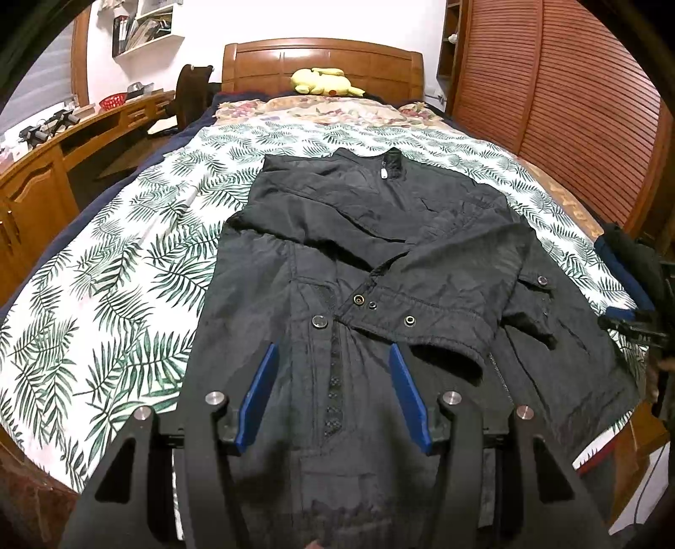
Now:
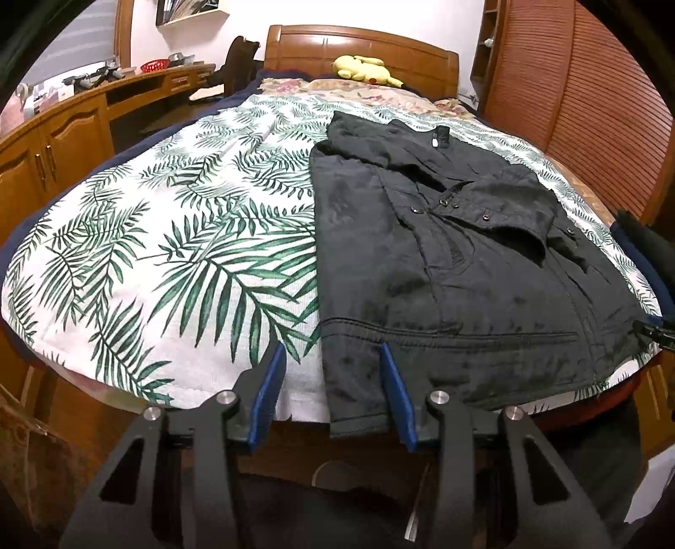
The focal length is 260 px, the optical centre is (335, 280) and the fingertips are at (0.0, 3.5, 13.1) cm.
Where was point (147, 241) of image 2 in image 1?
[77, 374]
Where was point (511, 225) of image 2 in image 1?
[438, 343]
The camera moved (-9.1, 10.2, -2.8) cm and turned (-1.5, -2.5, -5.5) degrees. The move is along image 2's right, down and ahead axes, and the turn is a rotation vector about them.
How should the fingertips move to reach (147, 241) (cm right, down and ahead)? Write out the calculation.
Match in image 1: (77, 374)
Lens distortion: too large to triangulate
Estimated depth ≈ 18.9 cm
Right of the camera ≈ -17.2 cm
Down from the camera ≈ -3.5 cm
From the fingertips = (right, down, depth) - fingertips = (-17.2, -3.5, 18.9) - (0.0, 3.5, 13.1) = (-17.2, -7.0, 5.8) cm
Would the fingertips close on that exact spot? no
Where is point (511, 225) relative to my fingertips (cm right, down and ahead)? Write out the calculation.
Match in image 1: (438, 343)
Lens distortion: too large to triangulate
Estimated depth ≈ 20.4 cm
Right of the camera ≈ 17.0 cm
Down from the camera ≈ -5.3 cm
From the fingertips = (right, down, depth) - fingertips = (17.0, -5.3, 20.4) - (0.0, 3.5, 13.1) = (17.0, -8.8, 7.3) cm
Would the fingertips close on that exact spot? no
